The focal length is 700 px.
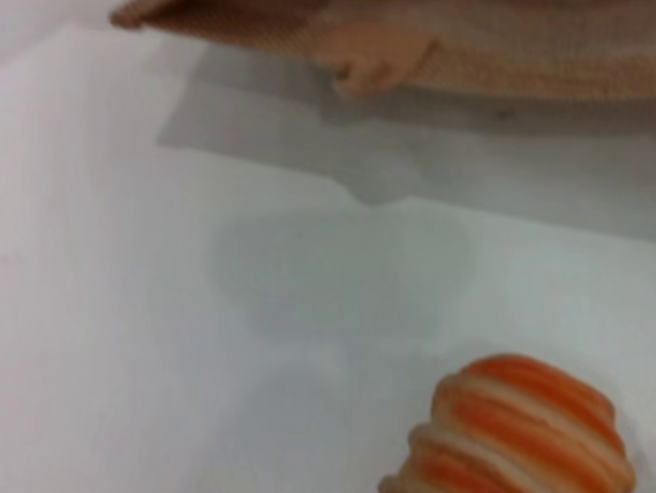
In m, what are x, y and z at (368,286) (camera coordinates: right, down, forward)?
(0.015, 0.015, 0.266)

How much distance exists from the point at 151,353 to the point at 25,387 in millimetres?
45

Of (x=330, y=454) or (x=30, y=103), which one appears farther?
(x=30, y=103)

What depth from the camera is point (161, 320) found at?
0.864 feet

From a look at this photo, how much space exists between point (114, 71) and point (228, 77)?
5.6 cm

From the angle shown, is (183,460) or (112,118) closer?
(183,460)

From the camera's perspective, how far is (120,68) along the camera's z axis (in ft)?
1.12

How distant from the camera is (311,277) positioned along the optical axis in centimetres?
27.1

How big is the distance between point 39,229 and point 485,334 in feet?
0.60

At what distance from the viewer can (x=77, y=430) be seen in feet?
0.80

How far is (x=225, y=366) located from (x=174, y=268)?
48mm

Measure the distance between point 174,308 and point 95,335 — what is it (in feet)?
0.10

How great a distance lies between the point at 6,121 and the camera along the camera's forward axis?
328 millimetres

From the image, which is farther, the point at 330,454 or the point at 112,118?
the point at 112,118

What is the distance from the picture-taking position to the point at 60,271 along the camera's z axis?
0.917ft

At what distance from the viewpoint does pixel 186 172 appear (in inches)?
11.90

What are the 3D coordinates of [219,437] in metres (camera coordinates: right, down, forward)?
(-0.037, 0.064, 0.237)

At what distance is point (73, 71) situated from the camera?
0.34 metres

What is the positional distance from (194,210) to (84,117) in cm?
8.0

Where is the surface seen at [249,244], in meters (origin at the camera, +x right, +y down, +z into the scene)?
(-0.031, -0.001, 0.280)

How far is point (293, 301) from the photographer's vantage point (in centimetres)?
26.5
